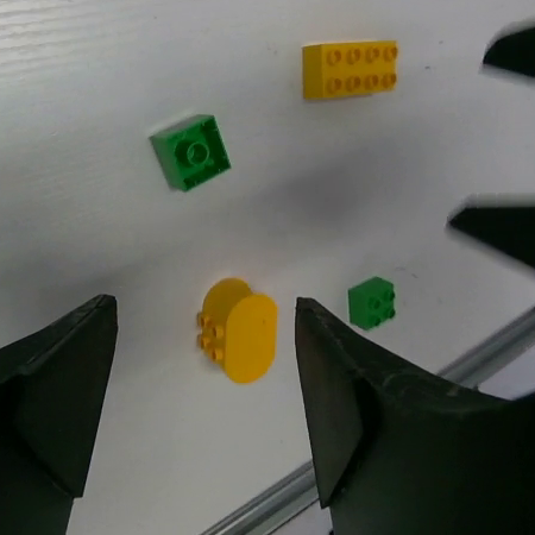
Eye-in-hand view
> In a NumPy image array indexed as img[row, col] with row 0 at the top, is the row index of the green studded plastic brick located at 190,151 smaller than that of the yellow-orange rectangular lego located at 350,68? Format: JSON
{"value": "no"}
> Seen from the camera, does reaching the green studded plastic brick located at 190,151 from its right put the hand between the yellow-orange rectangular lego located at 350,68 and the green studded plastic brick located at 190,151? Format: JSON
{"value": "yes"}
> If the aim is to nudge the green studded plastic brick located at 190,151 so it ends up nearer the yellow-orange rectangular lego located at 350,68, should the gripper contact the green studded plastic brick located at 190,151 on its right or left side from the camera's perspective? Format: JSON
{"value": "left"}
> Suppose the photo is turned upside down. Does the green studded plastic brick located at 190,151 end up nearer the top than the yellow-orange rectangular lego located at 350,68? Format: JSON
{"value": "yes"}
